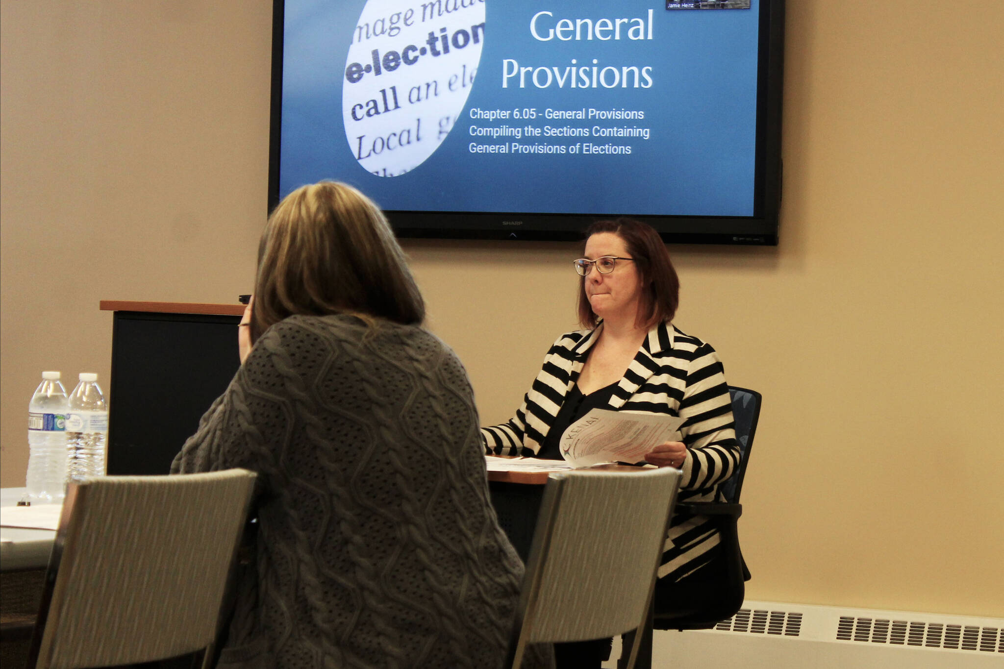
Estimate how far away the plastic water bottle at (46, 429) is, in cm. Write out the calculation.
Opposite edges: (50, 371), (45, 503)
Physical size ≈ 23.0 cm
Apparent size = √((50 − 45)² + (503 − 371)²) = 132 px
Focal length ≈ 2090 px
Depth = focal length × physical size ÷ apparent size = 2090 × 23.0 ÷ 132 = 364.2 cm
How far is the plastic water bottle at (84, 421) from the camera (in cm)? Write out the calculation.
Opposite edges: (86, 372), (86, 478)
Physical size ≈ 20.3 cm
Apparent size = 478 − 372 = 106 px
Depth = focal length × physical size ÷ apparent size = 2090 × 20.3 ÷ 106 = 400.3 cm
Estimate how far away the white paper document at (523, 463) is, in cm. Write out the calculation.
Opposite edges: (486, 463), (571, 466)
Physical size ≈ 18.2 cm
Apparent size = √((571 − 486)² + (466 − 463)²) = 85 px
Depth = focal length × physical size ÷ apparent size = 2090 × 18.2 ÷ 85 = 447.5 cm
